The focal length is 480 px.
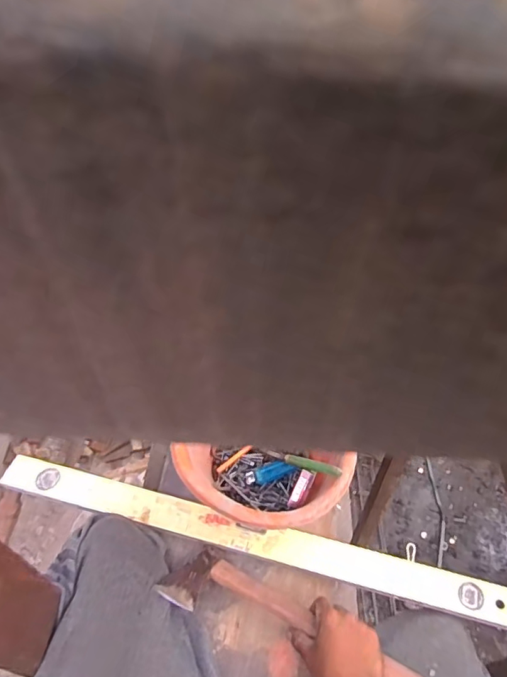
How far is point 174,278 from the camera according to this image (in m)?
0.126

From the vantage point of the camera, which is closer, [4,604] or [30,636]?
[4,604]

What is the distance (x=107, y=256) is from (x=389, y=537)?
2.778 meters

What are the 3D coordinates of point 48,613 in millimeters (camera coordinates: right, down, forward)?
(-223, 307, 564)

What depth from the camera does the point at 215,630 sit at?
652 millimetres

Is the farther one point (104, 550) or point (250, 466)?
point (250, 466)

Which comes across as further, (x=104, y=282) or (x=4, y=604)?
(x=4, y=604)

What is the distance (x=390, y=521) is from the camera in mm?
2618

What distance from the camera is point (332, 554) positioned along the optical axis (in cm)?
70.2

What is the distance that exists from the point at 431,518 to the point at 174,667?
7.904 ft

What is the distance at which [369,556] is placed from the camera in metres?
0.703

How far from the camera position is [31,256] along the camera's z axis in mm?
100

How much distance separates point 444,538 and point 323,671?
2.357 meters

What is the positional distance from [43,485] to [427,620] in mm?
597

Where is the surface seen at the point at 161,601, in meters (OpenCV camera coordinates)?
(-0.111, 0.332, 0.621)

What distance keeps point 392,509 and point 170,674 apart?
233.2cm

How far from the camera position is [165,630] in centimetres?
60.5

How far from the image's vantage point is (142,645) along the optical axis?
0.565 meters

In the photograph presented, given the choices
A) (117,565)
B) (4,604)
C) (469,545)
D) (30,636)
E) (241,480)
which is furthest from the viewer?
(469,545)

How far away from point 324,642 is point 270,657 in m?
0.116

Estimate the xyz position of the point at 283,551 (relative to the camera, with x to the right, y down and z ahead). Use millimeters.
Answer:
(47, 310, 695)

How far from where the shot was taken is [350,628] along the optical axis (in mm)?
551

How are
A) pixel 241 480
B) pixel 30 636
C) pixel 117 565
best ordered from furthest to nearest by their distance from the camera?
1. pixel 241 480
2. pixel 117 565
3. pixel 30 636
